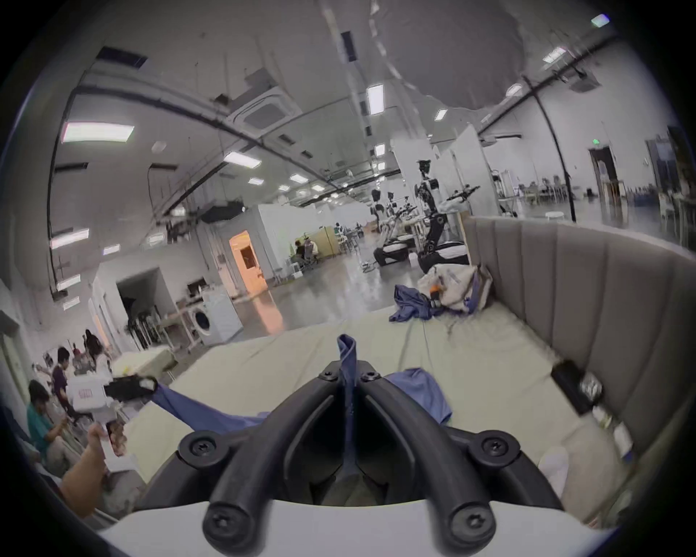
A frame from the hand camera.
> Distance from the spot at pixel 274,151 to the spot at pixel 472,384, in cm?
613.1
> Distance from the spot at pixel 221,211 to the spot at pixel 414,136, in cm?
692.1
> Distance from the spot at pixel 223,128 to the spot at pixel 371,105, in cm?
308.5
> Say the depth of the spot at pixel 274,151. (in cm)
469.6
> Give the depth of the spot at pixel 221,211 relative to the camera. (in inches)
249.8
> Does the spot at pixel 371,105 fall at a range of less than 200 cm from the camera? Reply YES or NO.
NO.
